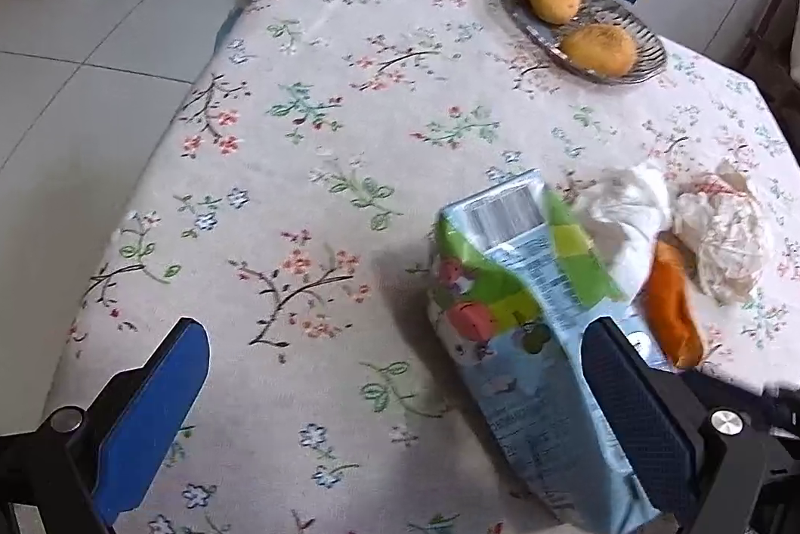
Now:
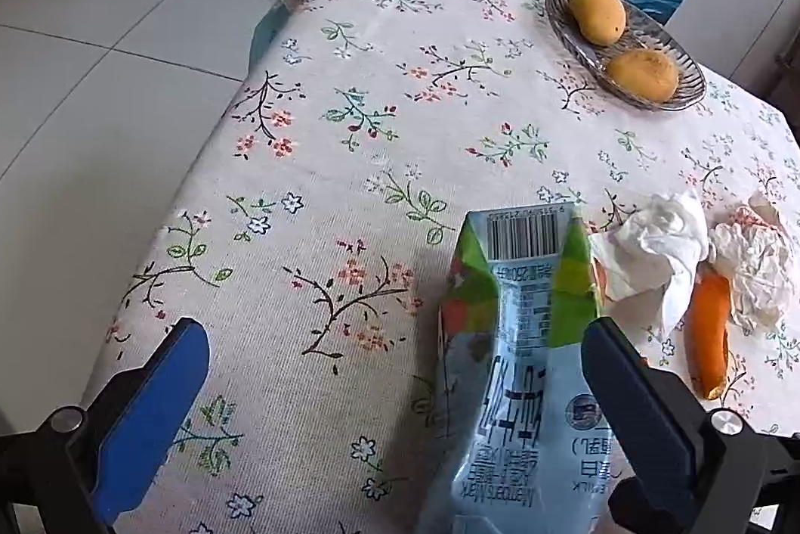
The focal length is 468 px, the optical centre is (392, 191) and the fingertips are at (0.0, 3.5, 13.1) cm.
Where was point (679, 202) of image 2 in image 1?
[634, 171]
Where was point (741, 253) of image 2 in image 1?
[707, 222]
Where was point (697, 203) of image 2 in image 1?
[658, 174]
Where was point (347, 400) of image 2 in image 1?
[294, 388]
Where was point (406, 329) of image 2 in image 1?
[352, 315]
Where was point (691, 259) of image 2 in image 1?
[648, 226]
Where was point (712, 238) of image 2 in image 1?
[676, 208]
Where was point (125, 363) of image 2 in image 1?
[83, 361]
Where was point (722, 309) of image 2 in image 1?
[690, 280]
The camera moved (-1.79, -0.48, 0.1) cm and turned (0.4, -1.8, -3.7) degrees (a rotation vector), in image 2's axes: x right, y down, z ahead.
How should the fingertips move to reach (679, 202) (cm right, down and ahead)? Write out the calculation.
In image 1: (634, 171)
Lens distortion: too large to triangulate
Depth by eye ≈ 20.9 cm
Right of the camera ≈ 14.9 cm
Down from the camera ≈ 0.5 cm
Offset = (right, down, depth) - fingertips = (14.9, 0.5, 20.9) - (0.0, 3.5, 13.1) = (14.9, -3.0, 7.8) cm
Between the fingers? no
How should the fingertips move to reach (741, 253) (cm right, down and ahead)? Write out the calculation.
In image 1: (707, 222)
Lens distortion: too large to triangulate
Depth by eye ≈ 20.0 cm
Right of the camera ≈ 19.0 cm
Down from the camera ≈ 3.4 cm
Offset = (right, down, depth) - fingertips = (19.0, 3.4, 20.0) - (0.0, 3.5, 13.1) = (19.0, -0.1, 6.9) cm
Between the fingers? no
